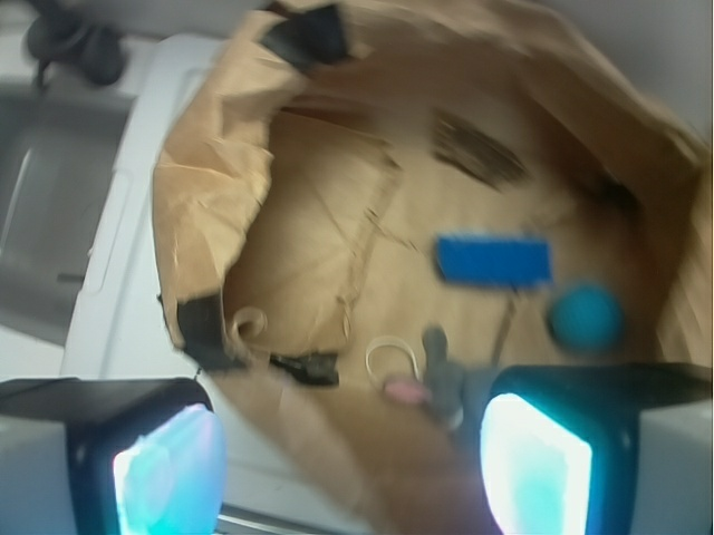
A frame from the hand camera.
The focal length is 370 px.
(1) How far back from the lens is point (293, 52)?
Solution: 12.9cm
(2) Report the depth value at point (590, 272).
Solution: 23.8cm
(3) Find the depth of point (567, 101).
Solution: 18.4cm
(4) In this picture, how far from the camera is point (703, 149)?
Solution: 13.8cm
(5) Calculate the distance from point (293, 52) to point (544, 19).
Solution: 11.9cm
